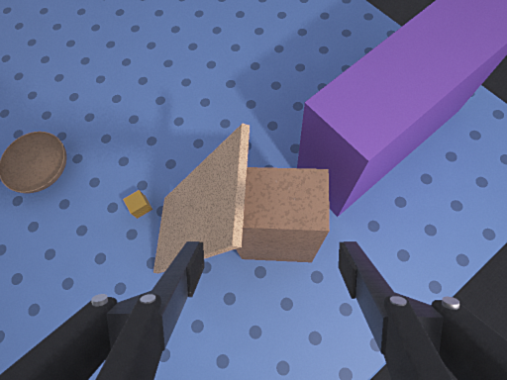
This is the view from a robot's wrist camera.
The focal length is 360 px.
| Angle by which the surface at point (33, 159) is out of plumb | 90° |
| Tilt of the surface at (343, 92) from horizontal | 0° |
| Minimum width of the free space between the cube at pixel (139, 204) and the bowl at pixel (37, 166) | 9.3 cm |
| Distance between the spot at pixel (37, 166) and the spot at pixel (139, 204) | 16.2 cm |
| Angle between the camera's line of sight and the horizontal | 69° |
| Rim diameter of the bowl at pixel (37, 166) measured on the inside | 8.2 cm |
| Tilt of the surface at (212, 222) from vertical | 32° |
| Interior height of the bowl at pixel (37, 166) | 1.7 cm |
